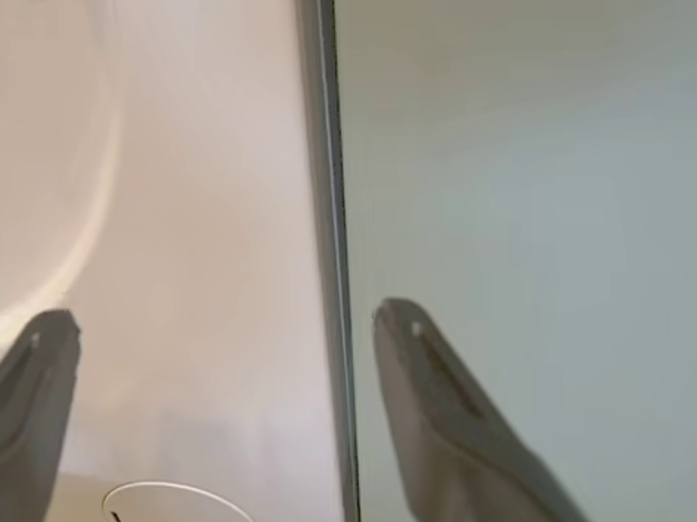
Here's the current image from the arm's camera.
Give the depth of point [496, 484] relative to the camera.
78 millimeters.
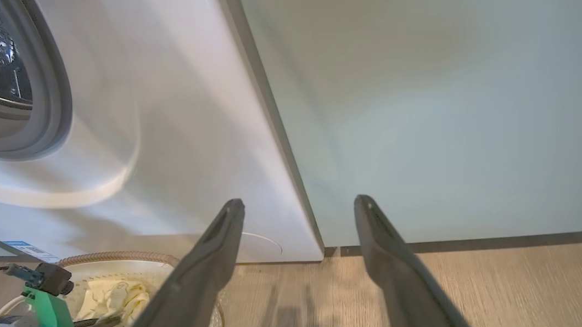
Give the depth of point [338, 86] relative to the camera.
188 millimeters.
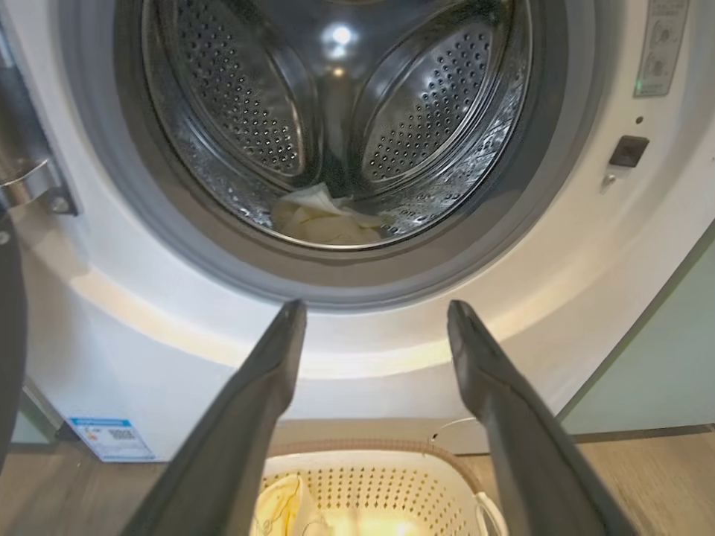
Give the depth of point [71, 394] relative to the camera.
379 millimeters.
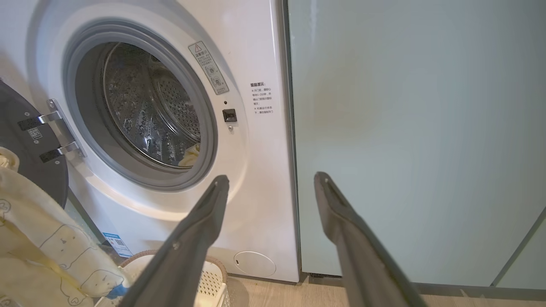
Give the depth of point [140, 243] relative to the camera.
600 millimeters.
